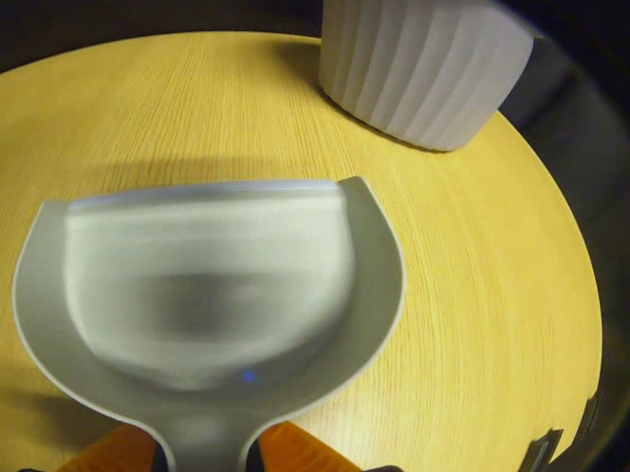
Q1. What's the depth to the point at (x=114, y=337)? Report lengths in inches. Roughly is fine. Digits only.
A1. 5

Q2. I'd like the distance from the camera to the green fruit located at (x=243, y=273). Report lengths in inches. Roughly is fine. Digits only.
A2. not found

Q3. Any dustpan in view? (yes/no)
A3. yes

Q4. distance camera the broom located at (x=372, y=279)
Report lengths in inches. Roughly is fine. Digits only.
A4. no broom in this image

